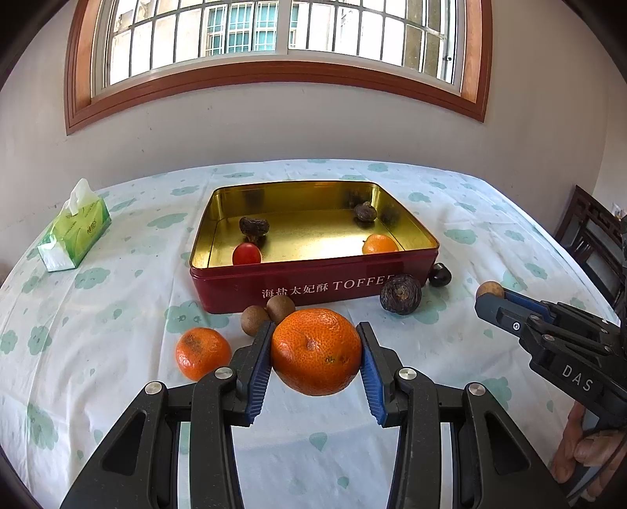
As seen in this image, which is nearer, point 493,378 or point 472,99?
point 493,378

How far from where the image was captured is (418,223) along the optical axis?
25.6 centimetres

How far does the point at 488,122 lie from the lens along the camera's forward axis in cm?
66.7

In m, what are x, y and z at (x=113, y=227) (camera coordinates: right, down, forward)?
(-0.356, -0.067, 0.311)

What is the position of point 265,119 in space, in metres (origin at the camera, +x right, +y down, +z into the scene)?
(-0.142, -0.418, 0.591)

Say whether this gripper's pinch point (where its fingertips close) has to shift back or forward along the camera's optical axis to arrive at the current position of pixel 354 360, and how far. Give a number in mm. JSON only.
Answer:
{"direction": "back", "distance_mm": 33}

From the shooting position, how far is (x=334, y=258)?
0.625ft

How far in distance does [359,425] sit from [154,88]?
83.8 cm

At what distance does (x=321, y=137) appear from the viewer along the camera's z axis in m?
0.657

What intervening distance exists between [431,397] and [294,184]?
312mm

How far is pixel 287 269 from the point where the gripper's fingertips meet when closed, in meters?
0.068

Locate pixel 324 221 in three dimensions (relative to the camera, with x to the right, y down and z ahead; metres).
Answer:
(0.013, -0.061, 0.336)

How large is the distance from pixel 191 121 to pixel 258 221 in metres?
0.534

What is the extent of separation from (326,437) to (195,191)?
45.4cm

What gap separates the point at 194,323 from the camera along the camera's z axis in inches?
7.50

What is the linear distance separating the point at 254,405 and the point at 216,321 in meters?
0.139

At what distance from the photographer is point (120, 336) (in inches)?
6.51

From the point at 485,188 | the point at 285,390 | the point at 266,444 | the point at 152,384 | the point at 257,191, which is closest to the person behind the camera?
the point at 152,384

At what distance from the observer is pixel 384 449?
0.120 meters

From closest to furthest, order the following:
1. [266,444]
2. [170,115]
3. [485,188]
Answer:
[266,444] < [170,115] < [485,188]

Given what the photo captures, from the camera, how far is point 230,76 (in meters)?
0.480

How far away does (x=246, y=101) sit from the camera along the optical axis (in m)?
0.545

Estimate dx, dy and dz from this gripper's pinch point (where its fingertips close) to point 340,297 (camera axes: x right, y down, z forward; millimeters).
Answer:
(23, -5, 90)

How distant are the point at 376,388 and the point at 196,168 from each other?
2.027 ft

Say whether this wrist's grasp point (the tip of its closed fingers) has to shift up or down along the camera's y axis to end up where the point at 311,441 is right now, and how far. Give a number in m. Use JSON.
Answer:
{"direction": "down", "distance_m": 0.079}

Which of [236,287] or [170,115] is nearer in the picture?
[236,287]
